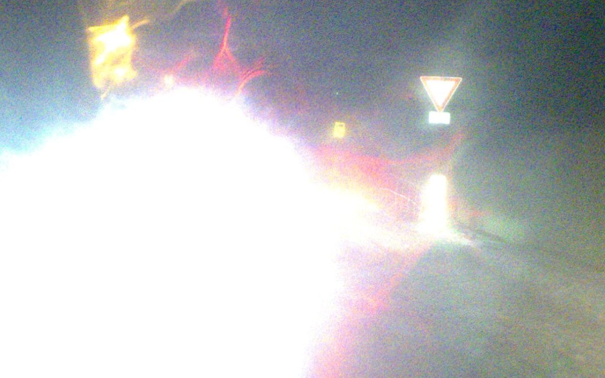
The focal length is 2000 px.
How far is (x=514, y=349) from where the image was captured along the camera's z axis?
53.3ft

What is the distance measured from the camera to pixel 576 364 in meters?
14.8

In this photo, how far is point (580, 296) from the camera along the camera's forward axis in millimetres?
22534

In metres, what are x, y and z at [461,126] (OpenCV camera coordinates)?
(3.21, -1.25, 40.35)

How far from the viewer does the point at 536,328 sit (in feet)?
60.7

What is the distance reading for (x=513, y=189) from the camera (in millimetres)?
40290

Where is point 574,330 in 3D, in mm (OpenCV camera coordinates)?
(2522, 1296, 18517)

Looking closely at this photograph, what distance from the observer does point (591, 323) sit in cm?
1899

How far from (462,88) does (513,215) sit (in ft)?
9.00

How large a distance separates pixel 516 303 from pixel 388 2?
1934cm

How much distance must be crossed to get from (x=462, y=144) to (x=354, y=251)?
1537cm

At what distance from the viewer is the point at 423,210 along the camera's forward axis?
40300 millimetres

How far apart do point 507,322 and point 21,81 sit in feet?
74.1

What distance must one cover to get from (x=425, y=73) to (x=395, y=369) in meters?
25.2

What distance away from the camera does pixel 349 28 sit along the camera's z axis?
4042 cm

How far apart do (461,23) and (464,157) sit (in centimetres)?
267

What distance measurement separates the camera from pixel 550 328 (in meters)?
18.6

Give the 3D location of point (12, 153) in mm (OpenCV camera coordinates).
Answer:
(-5811, -707, 40258)
